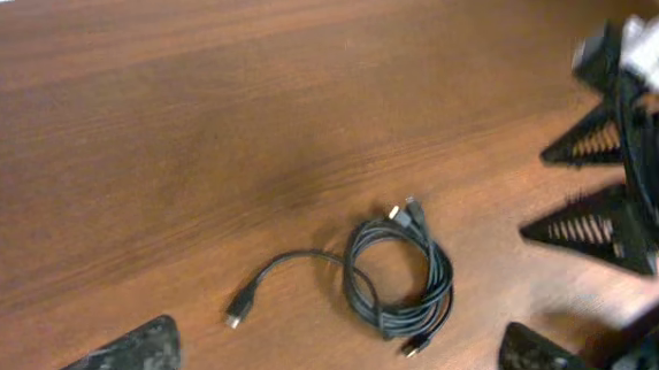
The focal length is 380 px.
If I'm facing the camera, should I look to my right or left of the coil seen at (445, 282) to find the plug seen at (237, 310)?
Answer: Right
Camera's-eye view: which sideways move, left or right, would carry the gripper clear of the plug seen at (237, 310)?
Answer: Right
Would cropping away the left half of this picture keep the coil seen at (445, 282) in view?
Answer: Yes
